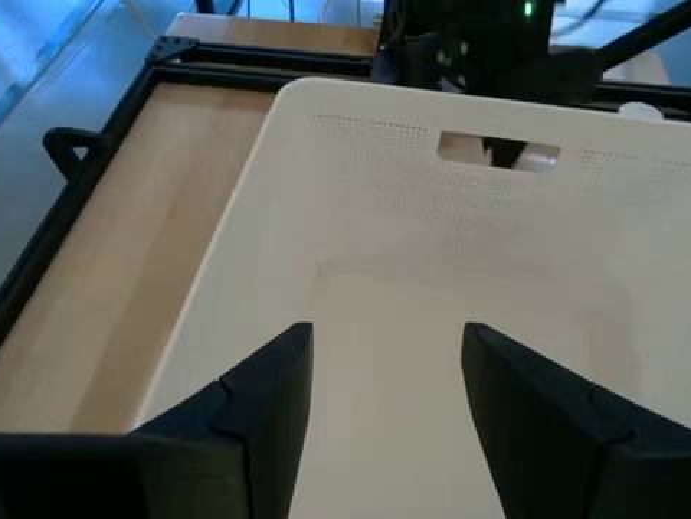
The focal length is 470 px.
Camera-to-spot at (506, 88) range?
1) 8 in
2) 15 in
Answer:
2
Camera-to-spot at (245, 250) range?
1) 10 in
2) 21 in
Answer:
1
Camera-to-spot at (363, 95) range?
1) 8 in
2) 18 in
3) 12 in
Answer:
3
Camera-to-spot at (271, 188) range?
1) 24 in
2) 34 in
3) 16 in
4) 11 in
Answer:
4
